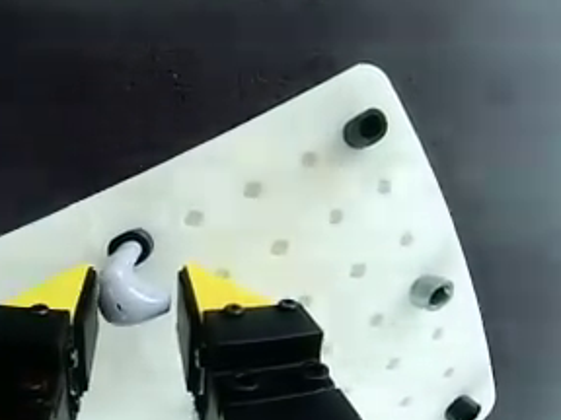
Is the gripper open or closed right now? Open
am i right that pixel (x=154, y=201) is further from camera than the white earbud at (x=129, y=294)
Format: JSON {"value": true}
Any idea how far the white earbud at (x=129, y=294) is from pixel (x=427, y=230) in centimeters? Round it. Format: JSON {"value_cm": 10}
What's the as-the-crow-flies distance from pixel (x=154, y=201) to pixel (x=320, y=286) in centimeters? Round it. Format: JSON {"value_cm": 6}
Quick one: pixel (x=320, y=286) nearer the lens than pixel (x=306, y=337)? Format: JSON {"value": false}
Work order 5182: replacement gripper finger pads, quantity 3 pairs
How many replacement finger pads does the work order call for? 3 pairs
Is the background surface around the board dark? Yes, the surface around the board is dark.
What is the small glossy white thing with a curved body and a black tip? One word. Earbud
